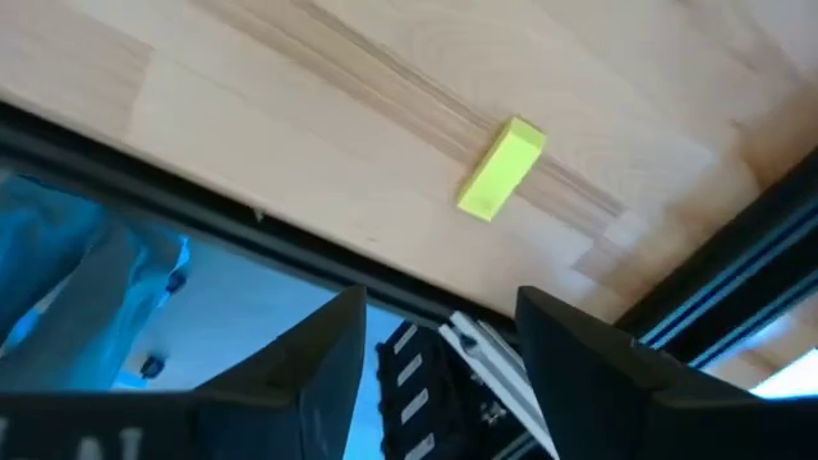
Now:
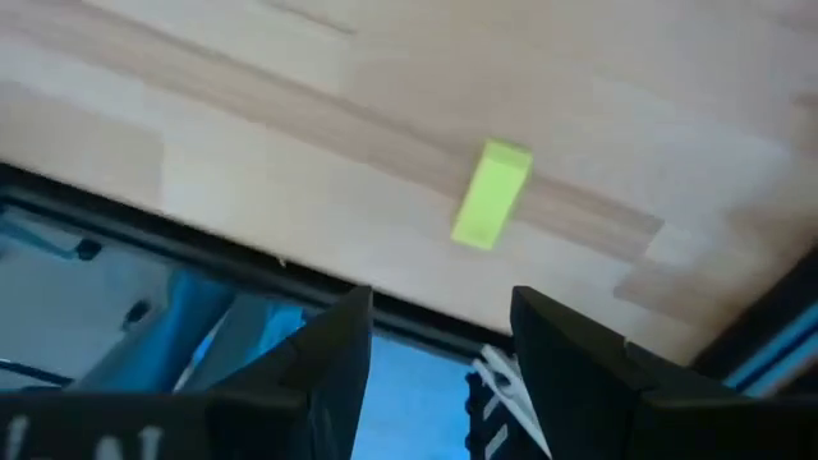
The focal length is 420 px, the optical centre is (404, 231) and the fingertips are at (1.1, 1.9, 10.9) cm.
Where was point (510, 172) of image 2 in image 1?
[528, 149]
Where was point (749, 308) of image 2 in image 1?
[661, 283]
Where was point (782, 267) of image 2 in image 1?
[688, 253]
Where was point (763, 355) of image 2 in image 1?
[671, 318]
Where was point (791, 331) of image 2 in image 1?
[692, 300]
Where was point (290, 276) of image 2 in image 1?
[268, 231]
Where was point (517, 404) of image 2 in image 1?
[484, 366]
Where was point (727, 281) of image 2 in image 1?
[652, 261]
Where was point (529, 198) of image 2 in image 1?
[532, 176]
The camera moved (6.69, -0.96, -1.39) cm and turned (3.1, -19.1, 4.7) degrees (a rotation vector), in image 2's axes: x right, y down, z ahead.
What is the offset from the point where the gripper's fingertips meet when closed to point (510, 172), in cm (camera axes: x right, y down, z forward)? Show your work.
Match in image 1: (528, 149)
Lens distortion: small
Corrected for the turn = (528, 149) rotated by (-3.1, 19.1, -4.7) degrees = (693, 143)
Parallax in x = 693 - 510 = 183 px
Pixels from centre = 693 - 404 = 289 px
Depth = (focal length * move right - pixels from centre * move ahead) / parallax = (420 * 6.69 - 289 * (-1.39)) / 183 = (2809.8 - (-401.71)) / 183 = 3211.51 / 183 = 17.5 cm
Right of the camera = (x - centre x) * depth / focal length = (510 - 404) * 17.5 / 420 = 4.4 cm
Down from the camera = (y - centre y) * depth / focal length = (172 - 231) * 17.5 / 420 = -2.5 cm
From the fingertips = (right, down, depth) - fingertips = (4.4, -2.5, 17.5) - (1.1, 1.9, 10.9) = (3.3, -4.4, 6.6) cm
Between the fingers? no
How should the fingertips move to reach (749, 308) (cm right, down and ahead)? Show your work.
Match in image 1: (661, 283)
Lens distortion: small
Corrected for the turn = (661, 283) rotated by (-3.1, 19.1, -4.7) degrees = (925, 293)
Parallax in x = 925 - 749 = 176 px
Pixels from centre = 925 - 404 = 521 px
Depth = (focal length * move right - pixels from centre * move ahead) / parallax = (420 * 6.69 - 521 * (-1.39)) / 176 = (2809.8 - (-724.19)) / 176 = 3533.99 / 176 = 20.1 cm
Right of the camera ≈ 16.8 cm
Down from the camera ≈ 3.7 cm
From the fingertips = (right, down, depth) - fingertips = (16.8, 3.7, 20.1) - (1.1, 1.9, 10.9) = (15.7, 1.8, 9.2) cm
Between the fingers? no
